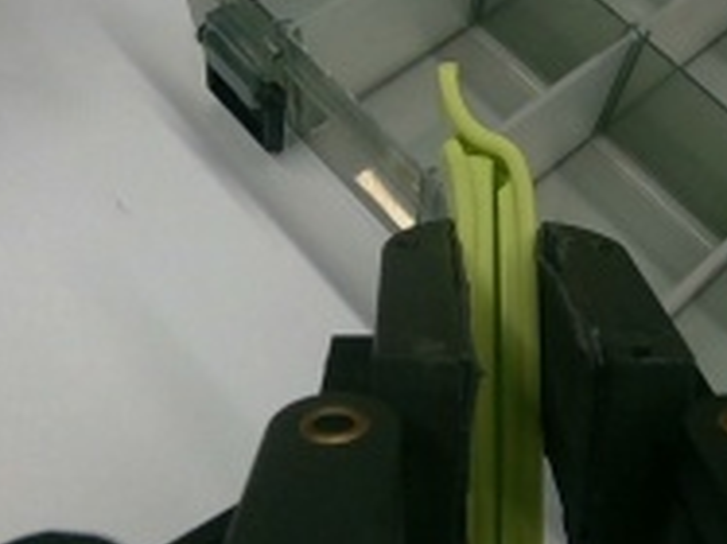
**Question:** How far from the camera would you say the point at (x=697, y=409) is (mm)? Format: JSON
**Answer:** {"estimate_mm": 70}

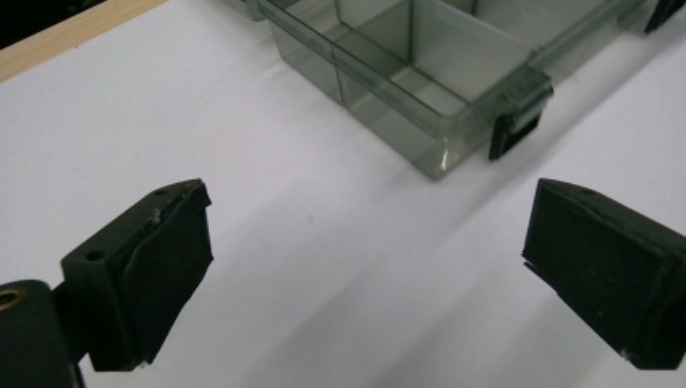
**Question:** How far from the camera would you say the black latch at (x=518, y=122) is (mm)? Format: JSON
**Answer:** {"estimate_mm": 132}

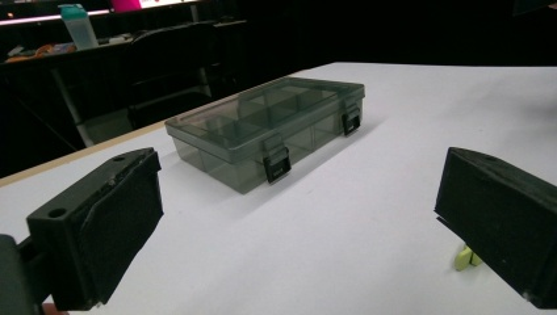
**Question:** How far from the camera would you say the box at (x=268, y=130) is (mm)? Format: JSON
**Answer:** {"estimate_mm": 255}

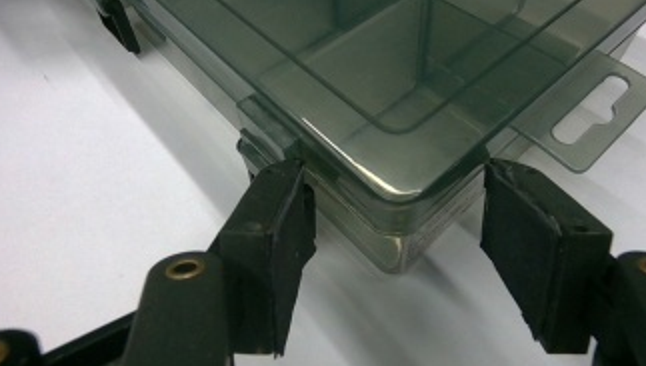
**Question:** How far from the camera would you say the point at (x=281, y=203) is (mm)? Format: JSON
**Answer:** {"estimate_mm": 76}

